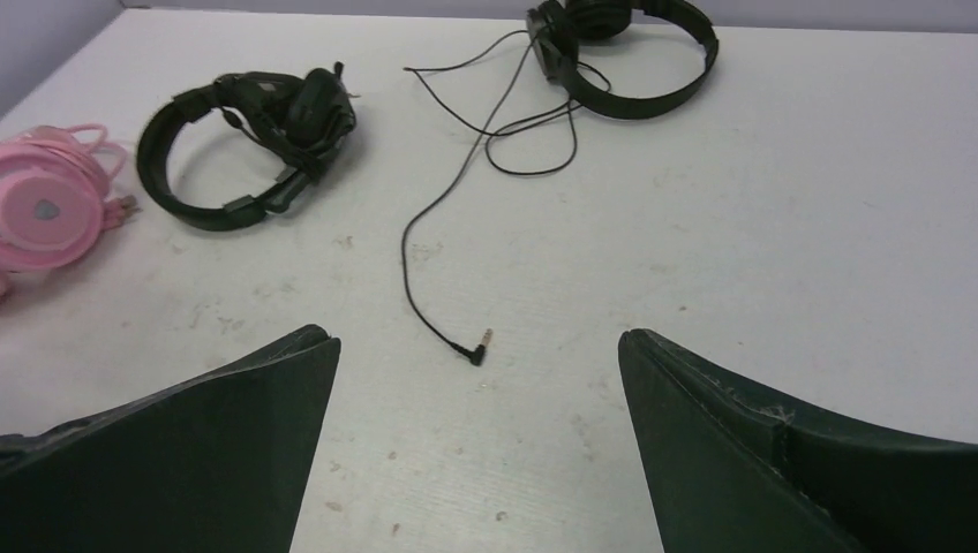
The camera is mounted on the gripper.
1. Depth reading at the pink headset at pixel (59, 210)? I need it in inches. Tell me briefly.
The pink headset at pixel (59, 210) lies at roughly 15.7 in from the camera.
2. Which side would I find the pink headset at pixel (59, 210) on relative to my fingers, left or right? Tell me briefly.
To grasp the pink headset at pixel (59, 210), the jaws have to slide left.
